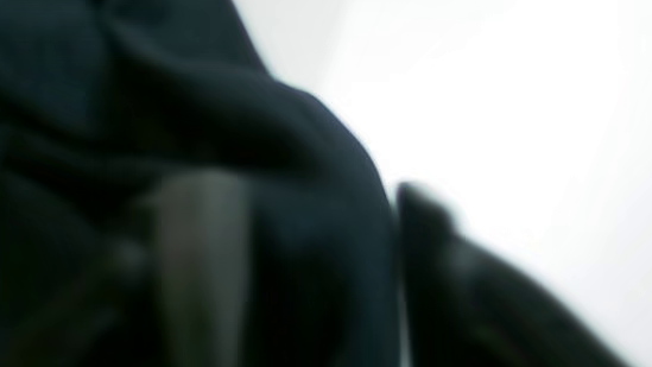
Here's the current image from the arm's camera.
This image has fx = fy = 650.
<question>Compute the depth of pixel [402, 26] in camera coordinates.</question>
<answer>That's 27.8 cm.</answer>
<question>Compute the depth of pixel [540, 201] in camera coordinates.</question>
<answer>That's 27.1 cm.</answer>
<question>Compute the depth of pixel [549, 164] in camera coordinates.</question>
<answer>That's 27.8 cm.</answer>
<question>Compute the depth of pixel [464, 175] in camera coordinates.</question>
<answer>That's 26.3 cm.</answer>
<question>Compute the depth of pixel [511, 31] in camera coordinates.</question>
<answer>That's 29.5 cm.</answer>
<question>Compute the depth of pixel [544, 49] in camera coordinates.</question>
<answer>That's 29.8 cm.</answer>
